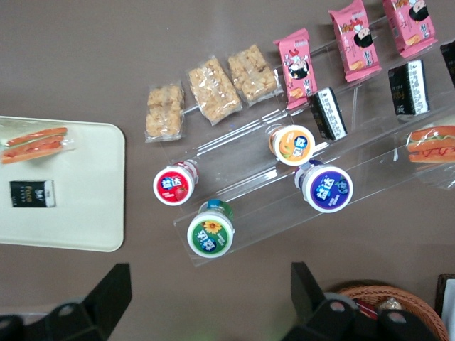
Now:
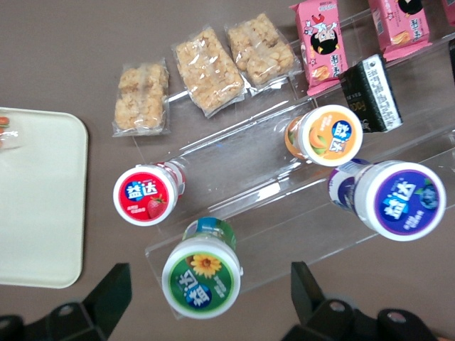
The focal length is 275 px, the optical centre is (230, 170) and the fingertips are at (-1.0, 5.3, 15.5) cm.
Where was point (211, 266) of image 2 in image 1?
[215, 227]
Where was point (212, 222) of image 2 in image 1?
[217, 203]
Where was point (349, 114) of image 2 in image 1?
[305, 131]
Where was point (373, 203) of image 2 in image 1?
[310, 190]
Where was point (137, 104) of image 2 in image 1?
[162, 117]
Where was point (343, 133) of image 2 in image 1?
[302, 144]
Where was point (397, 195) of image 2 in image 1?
[323, 186]
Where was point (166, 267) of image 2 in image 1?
[189, 228]
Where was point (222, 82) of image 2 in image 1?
[224, 100]
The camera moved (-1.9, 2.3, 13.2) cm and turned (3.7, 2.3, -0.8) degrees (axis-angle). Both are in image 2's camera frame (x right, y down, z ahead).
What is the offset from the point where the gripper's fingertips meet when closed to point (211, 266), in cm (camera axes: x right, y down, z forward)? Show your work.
Match in image 1: (215, 227)
Lens distortion: small
With the camera's turn undone = (215, 227) rotated by (-3.7, -2.3, 0.8) degrees = (203, 246)
Parallax in y = 246 - 266 = -20 px
Pixels from centre = 246 - 170 = 76 px
Depth = (focal length × move down - pixels from centre × move ahead) / parallax = (275 × 2.3 - 76 × 13.2) / (-20) = (632.5 - 1003.2) / (-20) = -370.7 / (-20) = 18.5 cm
Right of the camera = (x - centre x) × depth / focal length = (211 - 230) × 18.5 / 275 = -1.3 cm
Down from the camera = (y - centre y) × depth / focal length = (266 - 170) × 18.5 / 275 = 6.5 cm
From the fingertips = (right, down, depth) - fingertips = (-1.3, 6.5, 18.5) - (-1.0, 5.3, 15.5) = (-0.3, 1.2, 3.0) cm
Between the fingers? no
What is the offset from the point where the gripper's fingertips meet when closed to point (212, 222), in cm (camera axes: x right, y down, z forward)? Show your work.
Match in image 1: (217, 203)
Lens distortion: small
With the camera's turn undone = (217, 203) rotated by (-3.7, -2.3, 0.8) degrees = (205, 221)
Parallax in x = 205 - 212 = -7 px, too small to triangulate
Depth ≈ 24.5 cm
Right of the camera = (x - centre x) × depth / focal length = (212 - 230) × 24.5 / 275 = -1.6 cm
Down from the camera = (y - centre y) × depth / focal length = (222 - 170) × 24.5 / 275 = 4.6 cm
From the fingertips = (right, down, depth) - fingertips = (-1.6, 4.6, 24.5) - (-1.0, 5.3, 15.5) = (-0.6, -0.7, 9.0) cm
Between the fingers? no
